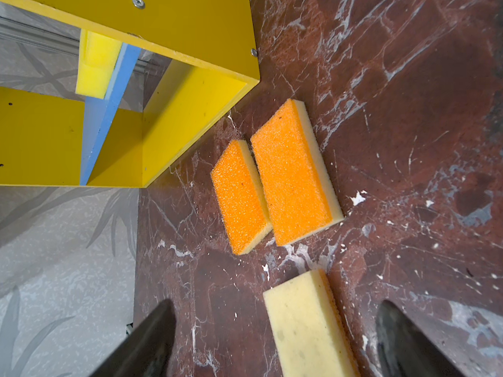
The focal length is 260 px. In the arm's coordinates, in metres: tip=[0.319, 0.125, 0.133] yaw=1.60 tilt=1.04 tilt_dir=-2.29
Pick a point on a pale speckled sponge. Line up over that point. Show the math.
Pale speckled sponge: pixel (314, 349)
Where the gripper would land: (416, 263)
Error right in the picture ≈ -0.074 m
Error up in the picture ≈ -0.068 m
Picture right, in the arm's axes = (cos(yaw), sin(yaw)) = (cos(1.60), sin(1.60)) = (-0.029, 1.000)
Picture up, in the arm's axes = (-sin(yaw), cos(yaw)) = (-1.000, -0.029)
Move = error right × picture right + error up × picture up = -0.074 × (-0.029, 1.000) + (-0.068) × (-1.000, -0.029) = (0.070, -0.072) m
New position = tip + move = (0.319, 0.125) + (0.070, -0.072) = (0.389, 0.053) m
Distance to move = √(0.070² + (-0.072)²) = 0.100 m
Lined up before moving (within 0.02 m)? 0.100 ≥ 0.02, so no
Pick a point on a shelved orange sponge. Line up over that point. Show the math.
Shelved orange sponge: pixel (298, 188)
Where the gripper would land: (416, 263)
Error right in the picture ≈ -0.087 m
Error up in the picture ≈ 0.051 m
Picture right, in the arm's axes = (cos(yaw), sin(yaw)) = (cos(1.60), sin(1.60)) = (-0.029, 1.000)
Picture up, in the arm's axes = (-sin(yaw), cos(yaw)) = (-1.000, -0.029)
Move = error right × picture right + error up × picture up = -0.087 × (-0.029, 1.000) + 0.051 × (-1.000, -0.029) = (-0.048, -0.088) m
New position = tip + move = (0.319, 0.125) + (-0.048, -0.088) = (0.271, 0.037) m
Distance to move = √((-0.048)² + (-0.088)²) = 0.100 m
Lined up before moving (within 0.02 m)? 0.100 ≥ 0.02, so no
